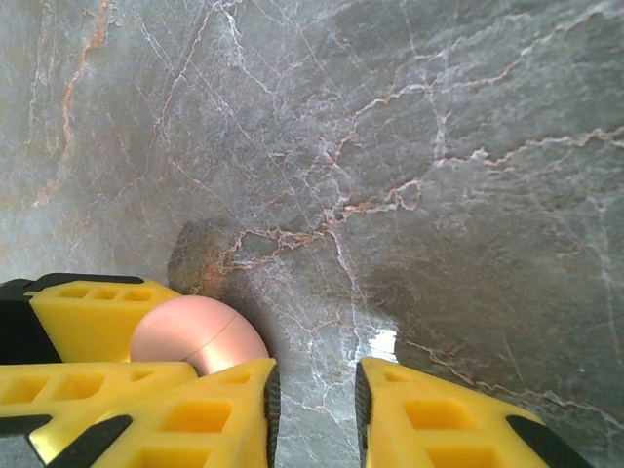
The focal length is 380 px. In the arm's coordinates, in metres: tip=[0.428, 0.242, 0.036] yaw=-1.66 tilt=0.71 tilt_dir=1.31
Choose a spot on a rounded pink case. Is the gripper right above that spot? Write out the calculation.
Rounded pink case: pixel (195, 331)
Going straight down, the gripper lands at: (352, 345)
Error right in the image ≈ -0.044 m
Error up in the image ≈ -0.004 m
Image right, in the arm's axes = (cos(yaw), sin(yaw)) = (cos(-1.66), sin(-1.66)) = (-0.089, -0.996)
Image up, in the arm's axes = (-sin(yaw), cos(yaw)) = (0.996, -0.089)
Move = error right × image right + error up × image up = -0.044 × (-0.089, -0.996) + (-0.004) × (0.996, -0.089) = (0.000, 0.044) m
Goal = tip + move = (0.428, 0.242) + (0.000, 0.044) = (0.428, 0.286) m
Length of the move = √(0.000² + 0.044²) = 0.044 m
Lined up (within 0.02 m)? 0.044 ≥ 0.02, so no
